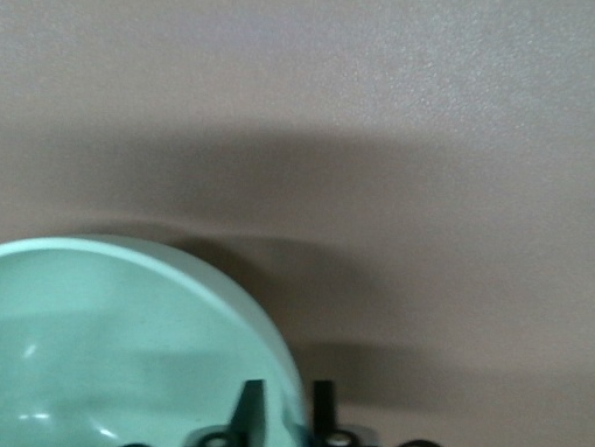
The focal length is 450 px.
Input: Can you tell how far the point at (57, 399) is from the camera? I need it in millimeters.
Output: 186 mm
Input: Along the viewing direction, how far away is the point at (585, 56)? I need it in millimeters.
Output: 141 mm
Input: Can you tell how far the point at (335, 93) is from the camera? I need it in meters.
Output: 0.154 m
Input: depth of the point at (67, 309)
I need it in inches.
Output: 7.0 in
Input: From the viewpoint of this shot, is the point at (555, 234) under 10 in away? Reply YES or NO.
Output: YES
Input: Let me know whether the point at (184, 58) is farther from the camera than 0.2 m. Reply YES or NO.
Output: NO
